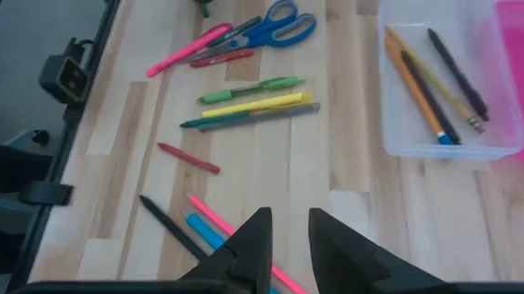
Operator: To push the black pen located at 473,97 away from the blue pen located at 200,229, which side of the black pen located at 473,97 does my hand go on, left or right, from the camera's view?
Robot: left
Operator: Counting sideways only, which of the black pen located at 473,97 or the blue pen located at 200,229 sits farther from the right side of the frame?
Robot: the blue pen
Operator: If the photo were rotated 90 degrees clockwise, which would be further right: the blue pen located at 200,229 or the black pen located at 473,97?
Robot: the black pen
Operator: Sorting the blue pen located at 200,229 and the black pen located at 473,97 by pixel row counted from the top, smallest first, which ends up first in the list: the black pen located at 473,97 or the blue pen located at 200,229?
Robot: the black pen
